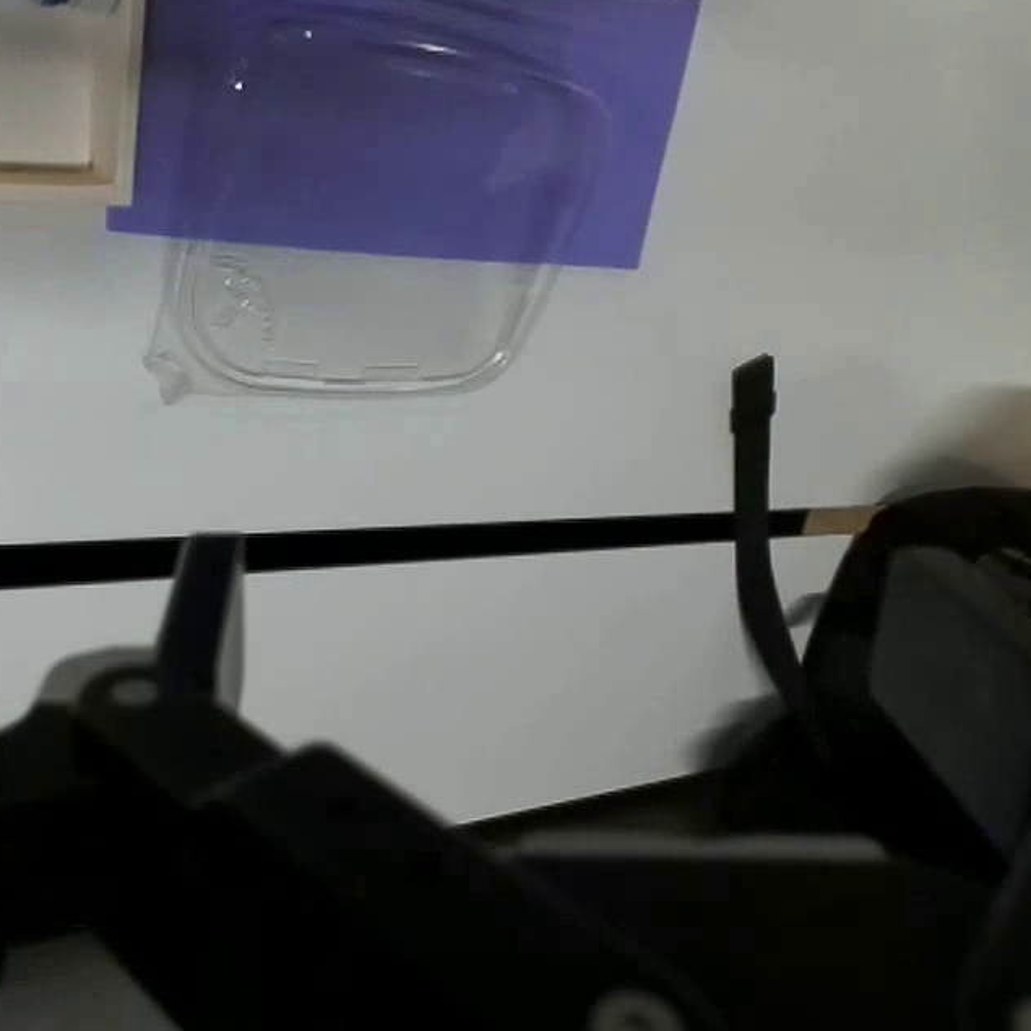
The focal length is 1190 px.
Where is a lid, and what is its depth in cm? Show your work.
Pixel: (450, 189)
Edge pixels: (349, 393), (423, 25)
Size in pixels = √((423 − 349)² + (393 − 25)²) = 375 px
True size ≈ 14.7 cm
Distance from the camera = focal length × true size / size in pixels = 1190 × 14.7 / 375 = 46.6 cm
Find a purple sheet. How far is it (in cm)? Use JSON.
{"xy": [379, 172], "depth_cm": 46.6}
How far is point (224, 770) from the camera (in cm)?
10.2
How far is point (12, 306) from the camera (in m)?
0.409
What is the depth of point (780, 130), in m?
0.574
